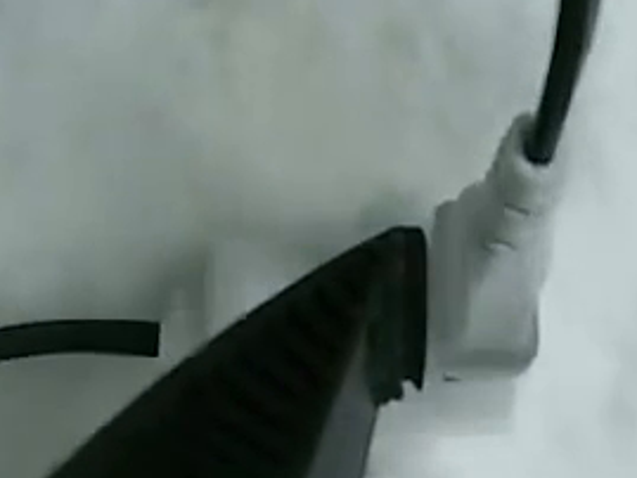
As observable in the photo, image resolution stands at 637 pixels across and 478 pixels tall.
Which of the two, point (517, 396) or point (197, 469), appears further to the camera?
point (517, 396)

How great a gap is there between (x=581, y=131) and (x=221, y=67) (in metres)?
0.07

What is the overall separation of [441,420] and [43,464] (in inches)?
2.61

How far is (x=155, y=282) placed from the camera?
192 millimetres

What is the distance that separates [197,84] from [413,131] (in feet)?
0.13

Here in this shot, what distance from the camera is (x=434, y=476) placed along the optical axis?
181 mm

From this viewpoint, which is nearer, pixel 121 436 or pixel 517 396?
pixel 121 436

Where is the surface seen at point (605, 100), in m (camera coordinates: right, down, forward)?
(0.049, -0.023, 0.178)

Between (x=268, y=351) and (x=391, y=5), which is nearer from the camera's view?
(x=268, y=351)

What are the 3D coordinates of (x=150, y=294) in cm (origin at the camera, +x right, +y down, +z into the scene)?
(-2.8, 0.9, 19.2)

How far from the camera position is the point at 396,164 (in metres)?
0.19

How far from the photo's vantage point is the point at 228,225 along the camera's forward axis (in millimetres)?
192

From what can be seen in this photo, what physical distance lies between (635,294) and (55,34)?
0.11 m

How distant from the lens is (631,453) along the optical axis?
175 mm

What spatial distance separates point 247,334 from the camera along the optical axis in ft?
0.38

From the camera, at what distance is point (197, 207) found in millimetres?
193

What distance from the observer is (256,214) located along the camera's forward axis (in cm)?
19.1
